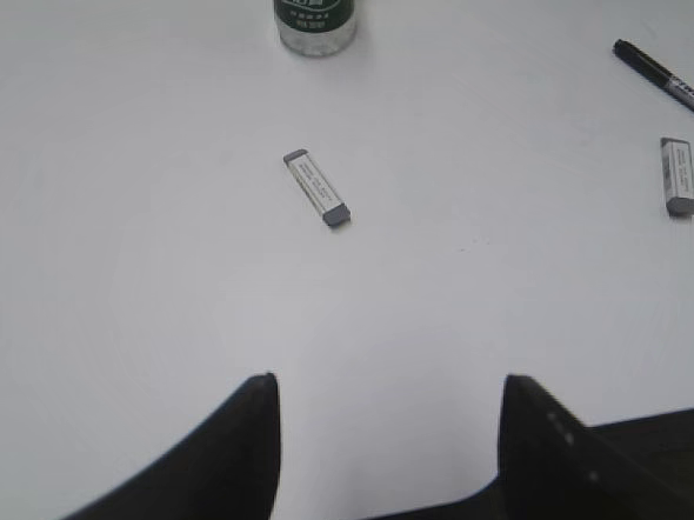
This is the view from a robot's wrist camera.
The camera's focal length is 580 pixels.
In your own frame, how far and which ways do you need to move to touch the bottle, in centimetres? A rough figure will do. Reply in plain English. Looks like 4 centimeters left, 8 centimeters up and 33 centimeters forward.
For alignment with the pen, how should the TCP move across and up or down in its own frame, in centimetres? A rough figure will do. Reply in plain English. Approximately 20 centimeters right and 5 centimeters up.
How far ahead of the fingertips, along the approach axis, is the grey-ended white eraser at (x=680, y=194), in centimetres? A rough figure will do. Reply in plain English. 27 centimeters ahead.
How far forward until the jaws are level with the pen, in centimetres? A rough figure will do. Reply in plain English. 35 centimeters along the approach axis.
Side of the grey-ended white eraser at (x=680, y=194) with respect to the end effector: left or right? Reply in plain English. Looks like right.
